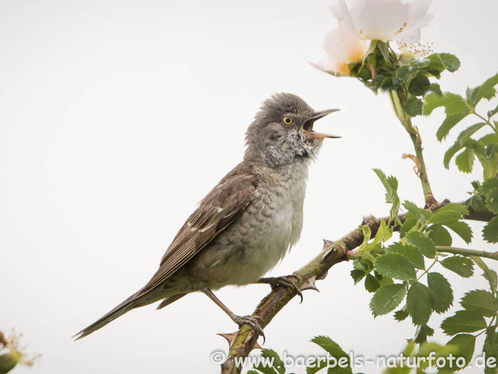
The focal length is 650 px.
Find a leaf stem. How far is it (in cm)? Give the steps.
Pixel: (416, 146)
Edge pixels: (392, 89), (435, 209)
Size in pixels = sqrt((435 - 392)^2 + (209 - 89)^2) = 127 px
Actual size ≈ 5.2 cm
Distance = focal length * actual size / size in pixels = 650 * 5.2 / 127 = 26.6 cm
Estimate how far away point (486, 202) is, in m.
0.24
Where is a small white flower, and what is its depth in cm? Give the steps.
Pixel: (384, 17)
Edge pixels: (330, 11), (430, 20)
Size in pixels = sqrt((430 - 330)^2 + (20 - 11)^2) = 100 px
Actual size ≈ 4.0 cm
Distance = focal length * actual size / size in pixels = 650 * 4.0 / 100 = 26.0 cm
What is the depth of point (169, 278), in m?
0.33
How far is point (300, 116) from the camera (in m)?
0.37
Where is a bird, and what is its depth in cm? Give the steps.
Pixel: (240, 215)
Edge pixels: (83, 336), (329, 109)
Size in pixels = sqrt((329 - 83)^2 + (336 - 109)^2) = 335 px
Actual size ≈ 17.2 cm
Distance = focal length * actual size / size in pixels = 650 * 17.2 / 335 = 33.4 cm
